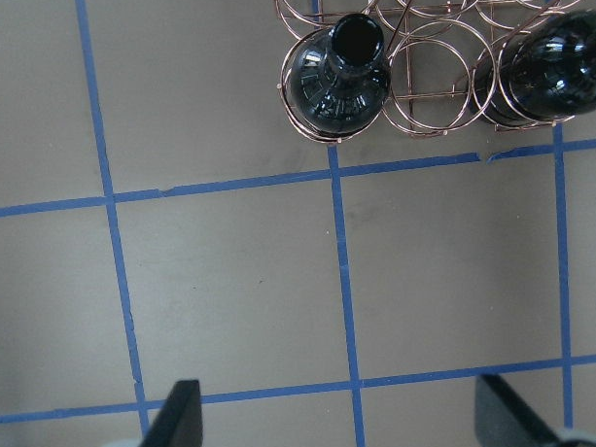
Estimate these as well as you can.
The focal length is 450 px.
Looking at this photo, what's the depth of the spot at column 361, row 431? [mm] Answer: About 516 mm from the camera.
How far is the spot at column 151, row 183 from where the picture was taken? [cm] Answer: Looks like 48.4 cm.
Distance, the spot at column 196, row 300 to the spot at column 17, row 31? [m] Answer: It comes to 0.339 m.
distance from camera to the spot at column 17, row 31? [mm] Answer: Its depth is about 466 mm.
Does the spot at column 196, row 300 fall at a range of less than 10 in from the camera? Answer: no
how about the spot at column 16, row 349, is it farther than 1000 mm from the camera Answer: no
